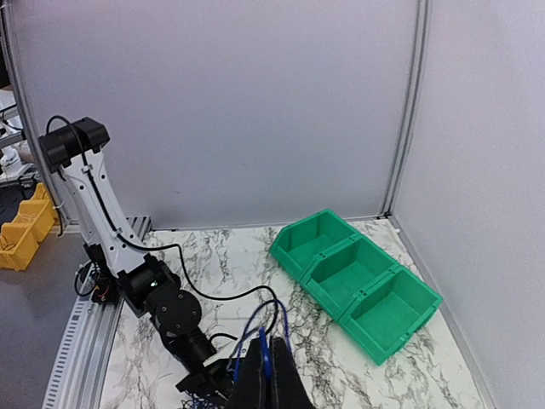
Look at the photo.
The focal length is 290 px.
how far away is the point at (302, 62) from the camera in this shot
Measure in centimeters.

From where the picture was taken, the point at (302, 62) is about 62.7 cm away.

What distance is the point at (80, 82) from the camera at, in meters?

The point at (80, 82) sits 0.590 m from the camera.

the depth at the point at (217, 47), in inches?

Along the camera's viewing axis, the point at (217, 47) is 23.3 in out.

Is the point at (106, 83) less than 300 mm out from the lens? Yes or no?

no

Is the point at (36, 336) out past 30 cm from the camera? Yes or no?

yes

